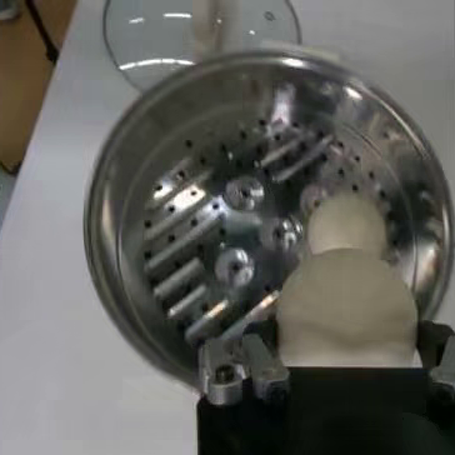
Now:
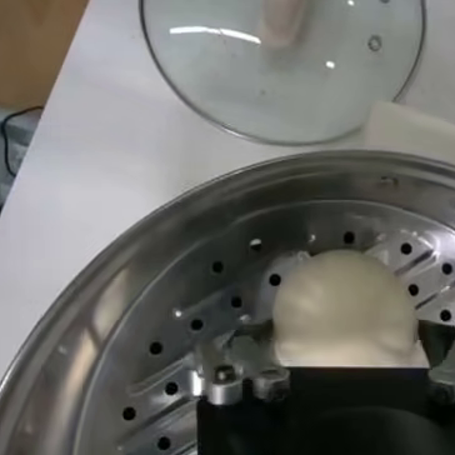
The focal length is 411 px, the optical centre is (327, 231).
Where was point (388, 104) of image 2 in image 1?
hidden
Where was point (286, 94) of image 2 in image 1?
hidden
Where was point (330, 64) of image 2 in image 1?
hidden
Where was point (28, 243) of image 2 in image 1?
[41, 196]
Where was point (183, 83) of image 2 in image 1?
[140, 81]
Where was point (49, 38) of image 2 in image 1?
out of view
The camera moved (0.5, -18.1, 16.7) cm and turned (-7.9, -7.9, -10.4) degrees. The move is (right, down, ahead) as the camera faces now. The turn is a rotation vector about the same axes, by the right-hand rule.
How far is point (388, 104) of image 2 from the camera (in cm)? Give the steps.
Match in image 1: hidden, so can't triangulate
Estimated depth ≈ 41.8 cm
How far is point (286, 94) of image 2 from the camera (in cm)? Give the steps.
Match in image 1: hidden, so can't triangulate
Estimated depth ≈ 40.7 cm
